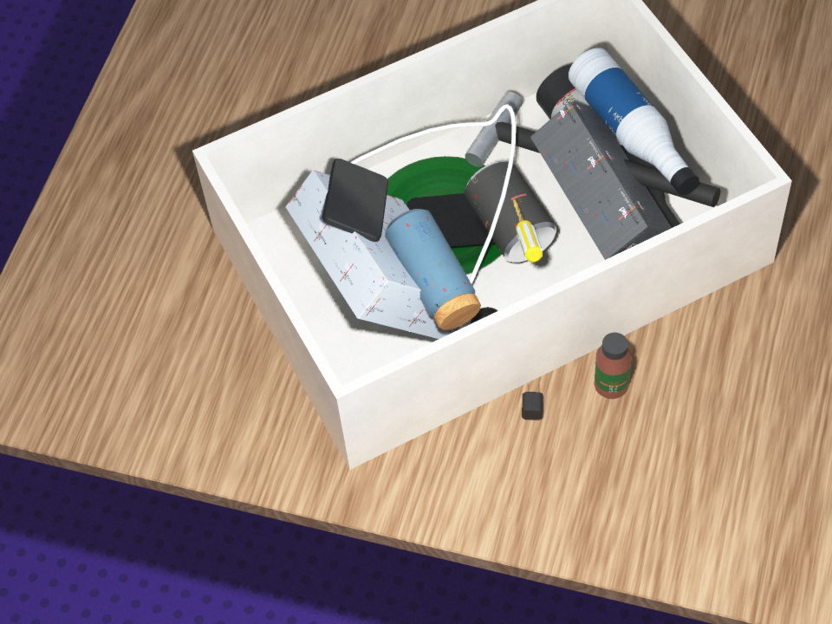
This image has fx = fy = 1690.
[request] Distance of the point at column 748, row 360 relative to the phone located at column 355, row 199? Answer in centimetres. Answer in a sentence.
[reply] I get 52cm.
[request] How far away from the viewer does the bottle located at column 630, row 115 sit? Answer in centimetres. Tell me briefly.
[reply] Roughly 207cm from the viewpoint.
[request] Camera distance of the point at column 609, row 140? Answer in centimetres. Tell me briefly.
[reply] Around 211cm.
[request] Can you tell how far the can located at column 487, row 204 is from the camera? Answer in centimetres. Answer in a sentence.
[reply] I'd estimate 207cm.
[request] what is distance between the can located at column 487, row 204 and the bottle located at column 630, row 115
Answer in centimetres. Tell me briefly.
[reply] Best guess: 21cm.
